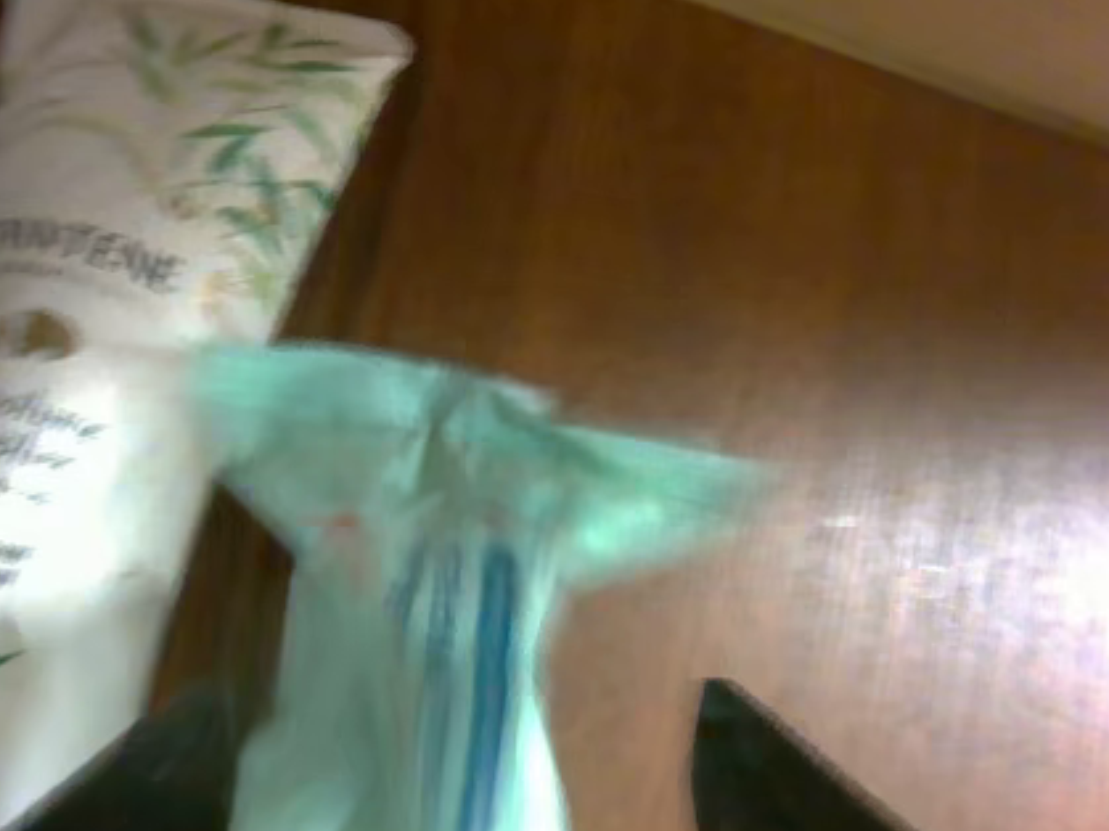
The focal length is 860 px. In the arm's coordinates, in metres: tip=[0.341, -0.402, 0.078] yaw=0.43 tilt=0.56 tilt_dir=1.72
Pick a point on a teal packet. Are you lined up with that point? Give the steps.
Teal packet: pixel (456, 506)
Spot straight below the gripper: (398, 636)
Error right in the picture: about 0.011 m
Error up in the picture: about 0.024 m
Picture right, in the arm's axes = (cos(yaw), sin(yaw)) = (cos(0.43), sin(0.43)) = (0.909, 0.417)
Picture up, in the arm's axes = (-sin(yaw), cos(yaw)) = (-0.417, 0.909)
Move = error right * picture right + error up * picture up = 0.011 * (0.909, 0.417) + 0.024 * (-0.417, 0.909) = (0.000, 0.026) m
New position = tip + move = (0.341, -0.402) + (0.000, 0.026) = (0.341, -0.376) m
Distance to move = sqrt(0.000^2 + 0.026^2) = 0.026 m
Lined up (within 0.02 m)? 0.026 >= 0.02, so no
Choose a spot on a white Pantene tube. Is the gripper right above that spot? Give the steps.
White Pantene tube: pixel (186, 91)
Spot straight below the gripper: (398, 636)
Error right in the picture: about -0.039 m
Error up in the picture: about 0.096 m
Picture right, in the arm's axes = (cos(yaw), sin(yaw)) = (cos(0.43), sin(0.43)) = (0.909, 0.417)
Picture up, in the arm's axes = (-sin(yaw), cos(yaw)) = (-0.417, 0.909)
Move = error right * picture right + error up * picture up = -0.039 * (0.909, 0.417) + 0.096 * (-0.417, 0.909) = (-0.075, 0.071) m
New position = tip + move = (0.341, -0.402) + (-0.075, 0.071) = (0.266, -0.331) m
Distance to move = sqrt((-0.075)^2 + 0.071^2) = 0.103 m
Lined up (within 0.02 m)? 0.103 >= 0.02, so no
